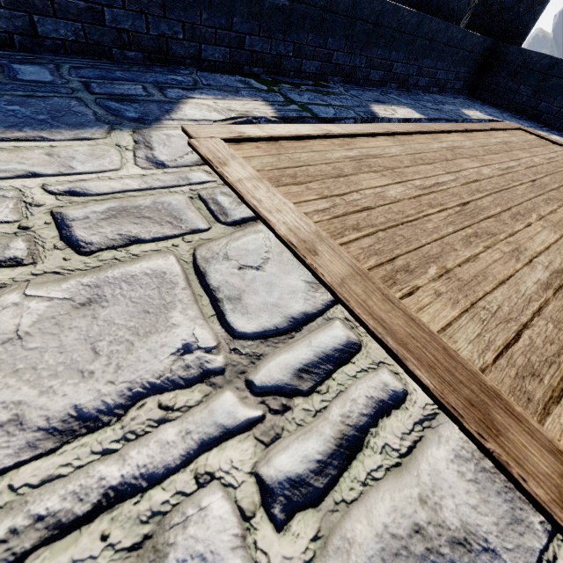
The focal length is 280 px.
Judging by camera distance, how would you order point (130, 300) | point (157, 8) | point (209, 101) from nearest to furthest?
1. point (130, 300)
2. point (209, 101)
3. point (157, 8)

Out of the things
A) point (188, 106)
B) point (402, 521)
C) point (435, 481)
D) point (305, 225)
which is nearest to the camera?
point (402, 521)

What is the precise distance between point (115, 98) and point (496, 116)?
6.55 m

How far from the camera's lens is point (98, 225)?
1105 millimetres

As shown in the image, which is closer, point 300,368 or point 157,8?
point 300,368

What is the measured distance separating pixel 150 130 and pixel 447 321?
200 cm

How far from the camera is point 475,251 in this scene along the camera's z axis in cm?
159

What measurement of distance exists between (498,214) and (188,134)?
88.1 inches

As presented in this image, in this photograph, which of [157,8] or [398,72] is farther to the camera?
[398,72]

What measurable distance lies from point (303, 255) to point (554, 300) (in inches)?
51.2

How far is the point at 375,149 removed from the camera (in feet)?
8.12

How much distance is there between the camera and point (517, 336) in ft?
3.86

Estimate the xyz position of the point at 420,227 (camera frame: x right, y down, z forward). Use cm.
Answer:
(81, -32, 164)

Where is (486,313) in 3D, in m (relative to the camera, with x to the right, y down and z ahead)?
(0.89, 0.14, 1.22)

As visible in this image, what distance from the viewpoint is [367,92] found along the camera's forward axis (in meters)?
4.33

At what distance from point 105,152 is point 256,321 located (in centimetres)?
131

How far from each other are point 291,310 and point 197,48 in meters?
3.54

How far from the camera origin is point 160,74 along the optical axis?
108 inches

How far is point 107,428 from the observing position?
0.65 metres

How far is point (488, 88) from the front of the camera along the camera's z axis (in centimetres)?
641

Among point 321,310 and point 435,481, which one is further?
point 321,310

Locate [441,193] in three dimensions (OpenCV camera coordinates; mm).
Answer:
(1183, -655, 2086)

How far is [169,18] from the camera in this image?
9.23ft
